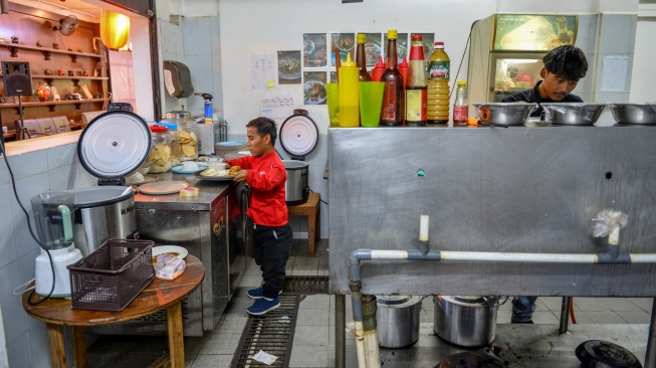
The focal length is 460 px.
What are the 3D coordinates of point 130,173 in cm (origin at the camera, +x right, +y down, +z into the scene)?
(-121, -6, 282)

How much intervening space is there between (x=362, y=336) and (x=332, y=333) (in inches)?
67.8

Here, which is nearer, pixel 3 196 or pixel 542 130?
pixel 542 130

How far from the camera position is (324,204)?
509 cm

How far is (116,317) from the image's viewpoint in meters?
1.85

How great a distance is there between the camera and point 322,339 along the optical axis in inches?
123

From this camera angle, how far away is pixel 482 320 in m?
2.22

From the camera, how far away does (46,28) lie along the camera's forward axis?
7.15 meters

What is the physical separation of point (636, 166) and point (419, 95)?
80 centimetres

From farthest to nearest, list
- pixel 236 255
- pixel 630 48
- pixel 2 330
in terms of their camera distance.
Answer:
pixel 630 48
pixel 236 255
pixel 2 330

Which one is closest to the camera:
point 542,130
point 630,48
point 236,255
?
point 542,130

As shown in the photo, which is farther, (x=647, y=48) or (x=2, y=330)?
(x=647, y=48)

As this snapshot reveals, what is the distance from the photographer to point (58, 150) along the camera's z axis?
8.59ft

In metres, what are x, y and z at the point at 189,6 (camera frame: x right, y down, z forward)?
(-1.45, -1.85, 4.83)

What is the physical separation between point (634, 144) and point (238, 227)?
284 centimetres

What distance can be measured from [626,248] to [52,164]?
277 centimetres

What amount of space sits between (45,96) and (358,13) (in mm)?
4942

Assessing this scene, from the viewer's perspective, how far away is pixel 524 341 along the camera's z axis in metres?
2.32

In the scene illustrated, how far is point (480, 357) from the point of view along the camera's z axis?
73.9 inches

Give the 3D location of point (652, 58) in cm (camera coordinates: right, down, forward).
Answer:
(340, -131, 484)

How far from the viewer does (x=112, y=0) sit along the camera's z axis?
3.33 metres

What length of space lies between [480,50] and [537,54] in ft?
1.70
